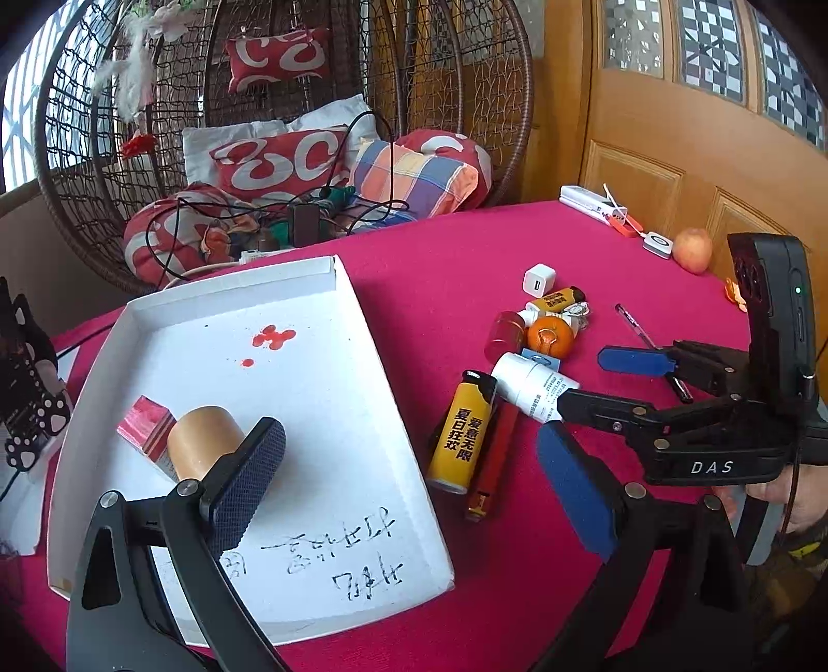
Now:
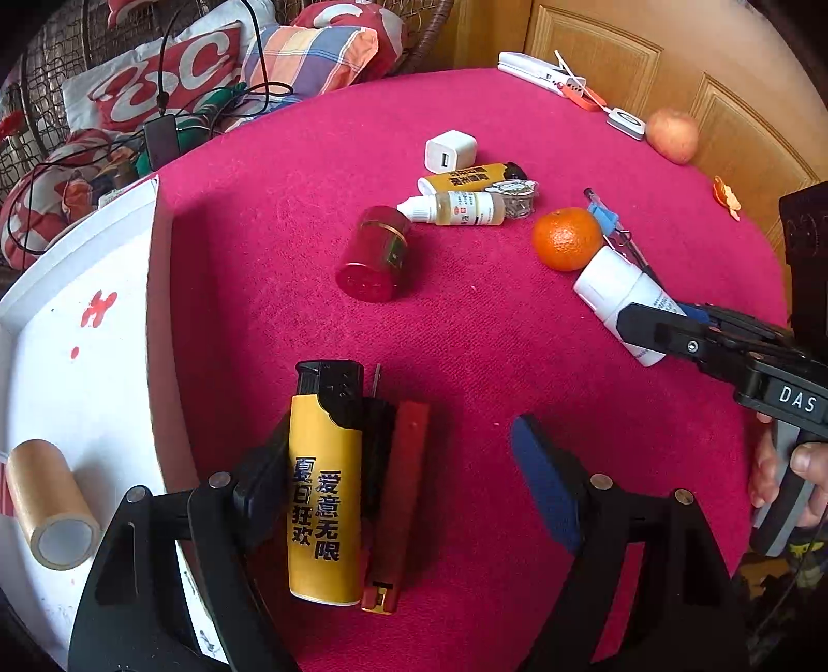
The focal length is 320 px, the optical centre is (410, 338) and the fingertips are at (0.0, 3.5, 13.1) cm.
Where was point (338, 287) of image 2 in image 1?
[484, 355]
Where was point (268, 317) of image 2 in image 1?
[436, 370]
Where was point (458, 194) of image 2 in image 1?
[550, 310]
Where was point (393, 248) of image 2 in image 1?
[518, 335]
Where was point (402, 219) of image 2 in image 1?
[521, 321]
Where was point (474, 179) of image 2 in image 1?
[558, 301]
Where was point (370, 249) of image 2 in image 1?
[507, 334]
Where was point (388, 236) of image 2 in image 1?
[516, 328]
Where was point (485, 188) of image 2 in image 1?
[564, 309]
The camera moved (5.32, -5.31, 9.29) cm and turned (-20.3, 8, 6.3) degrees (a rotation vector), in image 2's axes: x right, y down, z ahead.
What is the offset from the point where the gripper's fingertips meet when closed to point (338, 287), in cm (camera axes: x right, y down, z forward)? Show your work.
In image 1: (484, 355)
Lens distortion: small
With the camera's turn undone = (484, 355) rotated by (20.3, -8, -6.3) degrees = (435, 233)
Disparity in x = 435 - 338 = 97 px
Pixels from centre = 435 - 410 = 25 px
Depth = (focal length * move right - pixels from centre * move ahead) / disparity = (320 * 5.32 - 25 * 9.29) / 97 = (1702.4 - 232.25) / 97 = 1470.15 / 97 = 15.2 cm
Right of the camera = (x - centre x) * depth / focal length = (338 - 410) * 15.2 / 320 = -3.4 cm
Down from the camera = (y - centre y) * depth / focal length = (287 - 338) * 15.2 / 320 = -2.4 cm
From the fingertips = (right, down, depth) - fingertips = (-3.4, -2.4, 15.2) - (0.0, 3.5, 13.1) = (-3.4, -5.9, 2.1) cm
Between the fingers? no
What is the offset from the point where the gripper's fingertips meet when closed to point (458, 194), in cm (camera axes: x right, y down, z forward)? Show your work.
In image 1: (550, 310)
Lens distortion: too large to triangulate
Estimated depth ~ 16.6 cm
Right of the camera ~ 2.7 cm
Down from the camera ~ -8.1 cm
From the fingertips = (right, down, depth) - fingertips = (2.7, -8.1, 16.6) - (0.0, 3.5, 13.1) = (2.7, -11.6, 3.5) cm
Between the fingers? no
